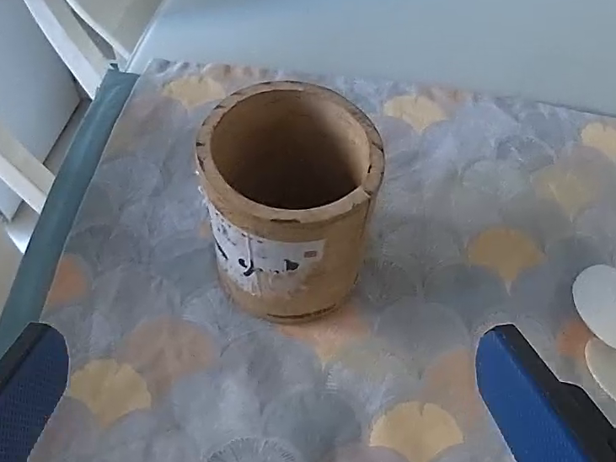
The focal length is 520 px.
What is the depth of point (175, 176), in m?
0.40
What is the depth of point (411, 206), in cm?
37.6
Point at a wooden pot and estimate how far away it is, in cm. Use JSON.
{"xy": [289, 157], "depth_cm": 30.6}
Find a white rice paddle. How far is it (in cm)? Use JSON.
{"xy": [612, 305], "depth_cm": 30.5}
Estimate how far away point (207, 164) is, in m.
0.25
